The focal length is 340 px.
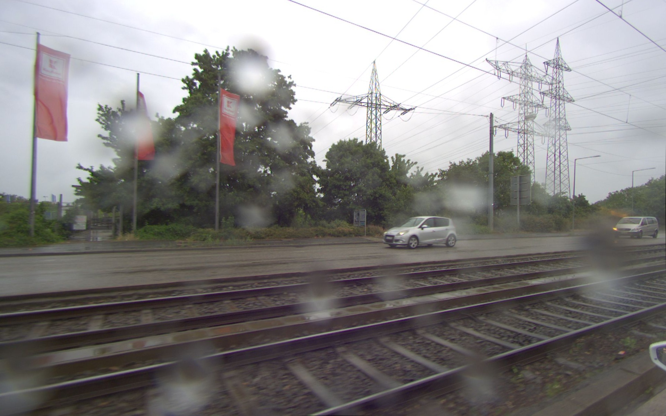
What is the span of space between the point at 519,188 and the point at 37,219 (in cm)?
3972

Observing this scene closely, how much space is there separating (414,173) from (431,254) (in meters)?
25.9

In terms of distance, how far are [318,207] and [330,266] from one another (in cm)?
2269

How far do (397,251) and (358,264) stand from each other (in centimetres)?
449

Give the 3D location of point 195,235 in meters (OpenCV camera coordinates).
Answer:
(-8.03, 1.36, 19.57)

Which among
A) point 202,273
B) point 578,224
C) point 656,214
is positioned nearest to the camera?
point 202,273

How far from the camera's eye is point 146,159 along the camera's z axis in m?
23.8

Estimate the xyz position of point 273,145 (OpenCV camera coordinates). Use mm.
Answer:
(-4783, -4881, 26472)

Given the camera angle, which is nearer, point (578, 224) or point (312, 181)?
point (312, 181)

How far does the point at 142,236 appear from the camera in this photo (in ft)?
69.7

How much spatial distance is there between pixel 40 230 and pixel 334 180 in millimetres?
19581

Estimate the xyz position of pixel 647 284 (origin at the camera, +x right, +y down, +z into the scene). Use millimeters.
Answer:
(7533, 1720, 8239)

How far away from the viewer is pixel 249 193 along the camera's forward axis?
25.4 metres

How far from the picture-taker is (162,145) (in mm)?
23617

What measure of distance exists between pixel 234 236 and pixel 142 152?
809 cm

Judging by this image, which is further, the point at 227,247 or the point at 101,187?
the point at 101,187

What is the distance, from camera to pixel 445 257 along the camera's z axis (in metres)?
12.5

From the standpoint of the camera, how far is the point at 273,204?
2899cm

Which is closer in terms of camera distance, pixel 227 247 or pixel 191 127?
pixel 227 247

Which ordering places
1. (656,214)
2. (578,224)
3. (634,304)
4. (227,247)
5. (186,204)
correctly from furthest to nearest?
(656,214)
(578,224)
(186,204)
(227,247)
(634,304)

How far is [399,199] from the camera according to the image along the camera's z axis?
27.6m

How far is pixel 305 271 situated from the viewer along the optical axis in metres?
8.46

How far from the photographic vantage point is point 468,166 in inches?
1806
